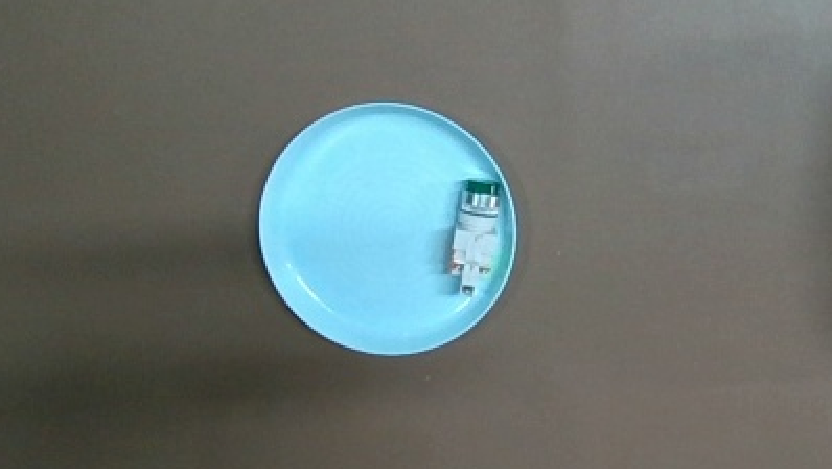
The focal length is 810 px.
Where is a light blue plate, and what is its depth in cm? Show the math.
Pixel: (358, 204)
Opposite edges: (260, 229), (515, 229)
Span in pixels = 515 - 260 = 255 px
Real span ≈ 18.5 cm
Distance from the camera = focal length · real span / span in pixels = 810 · 18.5 / 255 = 58.8 cm
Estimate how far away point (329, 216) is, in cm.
59.3
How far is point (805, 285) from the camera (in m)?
0.61
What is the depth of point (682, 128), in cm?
58.7
